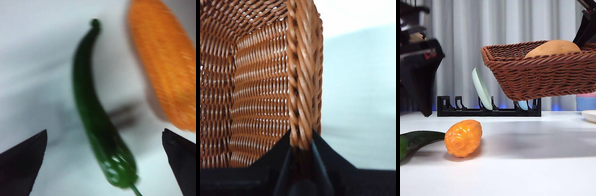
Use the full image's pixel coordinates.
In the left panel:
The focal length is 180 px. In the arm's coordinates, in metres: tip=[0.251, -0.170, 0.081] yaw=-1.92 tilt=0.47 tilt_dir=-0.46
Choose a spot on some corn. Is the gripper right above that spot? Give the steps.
Corn: at (173, 70)
Where the gripper would land: (104, 133)
Error right in the image ≈ 0.059 m
Error up in the image ≈ 0.052 m
Image right, in the arm's axes = (cos(yaw), sin(yaw)) = (cos(-1.92), sin(-1.92)) = (-0.342, -0.940)
Image up, in the arm's axes = (-sin(yaw), cos(yaw)) = (0.940, -0.342)
Move = error right × image right + error up × image up = 0.059 × (-0.342, -0.940) + 0.052 × (0.940, -0.342) = (0.029, -0.073) m
New position = tip + move = (0.251, -0.170) + (0.029, -0.073) = (0.280, -0.243) m
Length of the move = √(0.029² + (-0.073)²) = 0.079 m
Lined up (within 0.02 m)? 0.079 ≥ 0.02, so no
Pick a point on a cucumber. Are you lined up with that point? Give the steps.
Cucumber: at (98, 118)
Where the gripper would land: (104, 133)
Error right in the image ≈ -0.004 m
Error up in the image ≈ 0.012 m
Image right, in the arm's axes = (cos(yaw), sin(yaw)) = (cos(-1.92), sin(-1.92)) = (-0.342, -0.940)
Image up, in the arm's axes = (-sin(yaw), cos(yaw)) = (0.940, -0.342)
Move = error right × image right + error up × image up = -0.004 × (-0.342, -0.940) + 0.012 × (0.940, -0.342) = (0.013, 0.000) m
New position = tip + move = (0.251, -0.170) + (0.013, 0.000) = (0.264, -0.170) m
Length of the move = √(0.013² + 0.000²) = 0.013 m
Lined up (within 0.02 m)? 0.013 < 0.02, so yes
